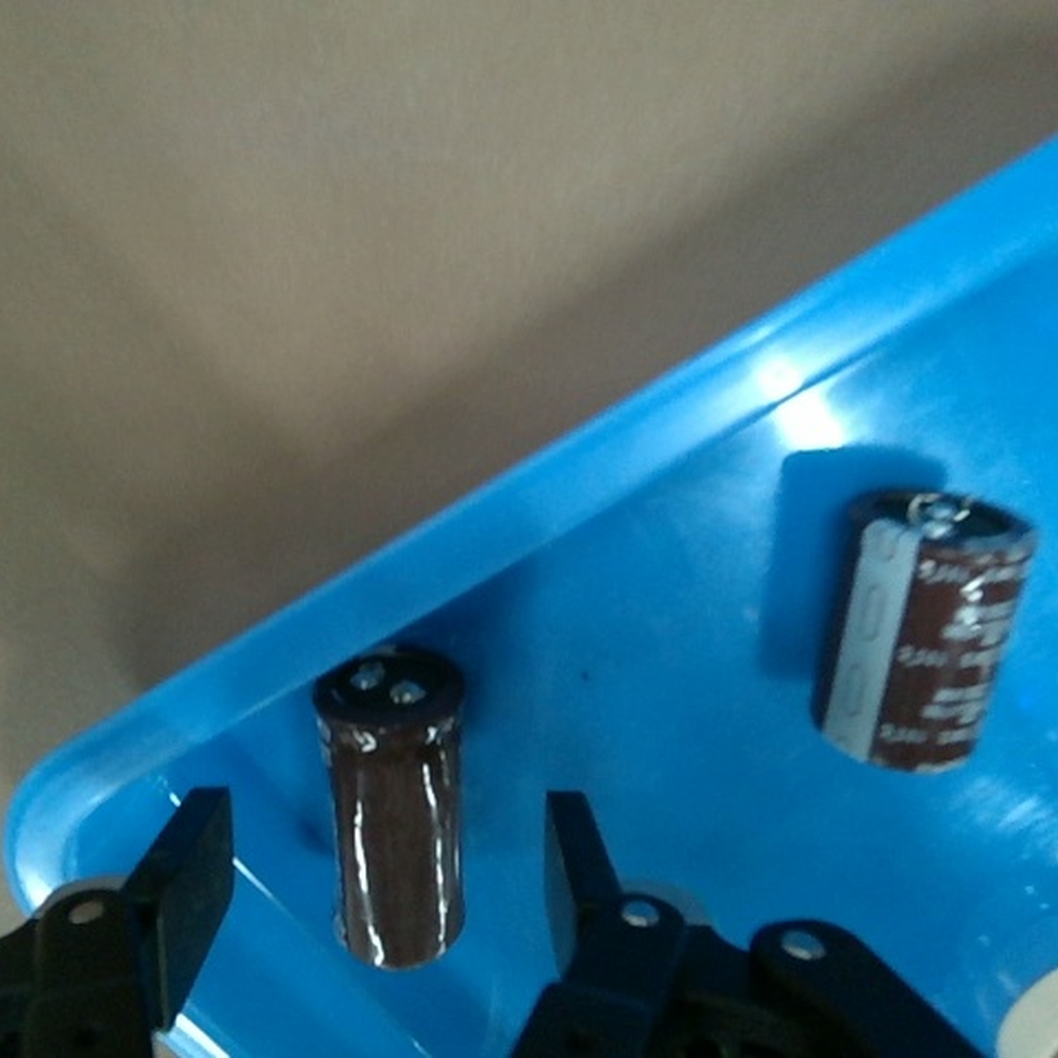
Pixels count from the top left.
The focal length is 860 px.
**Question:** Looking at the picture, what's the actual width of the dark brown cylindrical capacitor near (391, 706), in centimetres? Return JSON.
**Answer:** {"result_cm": 2.4}

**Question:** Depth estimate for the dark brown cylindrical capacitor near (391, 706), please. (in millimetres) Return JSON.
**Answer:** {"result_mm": 159}

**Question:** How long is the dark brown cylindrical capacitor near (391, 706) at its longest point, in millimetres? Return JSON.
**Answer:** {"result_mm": 65}

